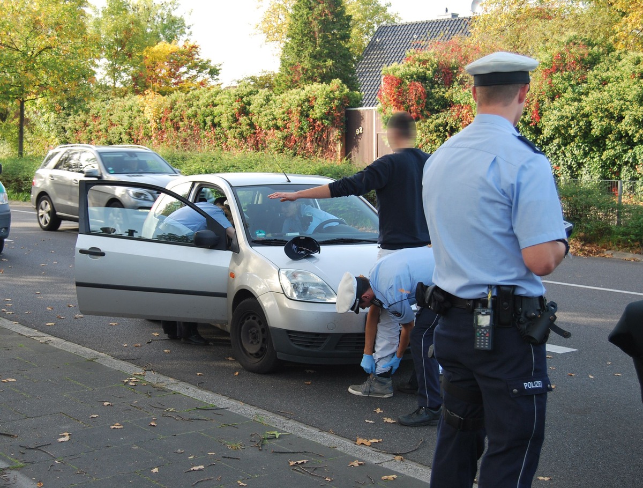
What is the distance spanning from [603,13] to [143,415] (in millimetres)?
24742

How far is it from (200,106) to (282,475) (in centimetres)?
2823

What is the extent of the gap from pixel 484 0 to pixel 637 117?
12322mm

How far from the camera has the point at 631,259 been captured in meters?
13.6

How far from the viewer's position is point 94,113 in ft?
118

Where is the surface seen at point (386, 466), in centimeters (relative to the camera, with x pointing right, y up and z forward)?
(36, -124, 414)

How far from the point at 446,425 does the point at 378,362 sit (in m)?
2.43

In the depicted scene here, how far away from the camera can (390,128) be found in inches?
214

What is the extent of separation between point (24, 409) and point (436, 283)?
129 inches

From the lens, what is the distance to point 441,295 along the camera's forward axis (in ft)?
9.55

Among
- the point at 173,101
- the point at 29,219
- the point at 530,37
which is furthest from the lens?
the point at 173,101

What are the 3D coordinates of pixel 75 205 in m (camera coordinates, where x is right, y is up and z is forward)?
(-5.26, 0.83, 15.90)

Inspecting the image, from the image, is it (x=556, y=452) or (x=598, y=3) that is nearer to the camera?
(x=556, y=452)

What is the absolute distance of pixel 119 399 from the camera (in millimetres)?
5207

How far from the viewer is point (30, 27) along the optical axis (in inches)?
1082

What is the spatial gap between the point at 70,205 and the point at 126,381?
11240mm

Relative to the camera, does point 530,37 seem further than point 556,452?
Yes

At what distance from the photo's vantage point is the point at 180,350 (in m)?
6.91

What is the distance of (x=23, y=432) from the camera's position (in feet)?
14.9

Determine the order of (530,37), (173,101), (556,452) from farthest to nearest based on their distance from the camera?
(173,101) → (530,37) → (556,452)

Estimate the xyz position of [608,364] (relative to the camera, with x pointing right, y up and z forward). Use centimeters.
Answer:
(246, -104, 639)

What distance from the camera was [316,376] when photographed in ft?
20.0

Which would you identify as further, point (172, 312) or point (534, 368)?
point (172, 312)
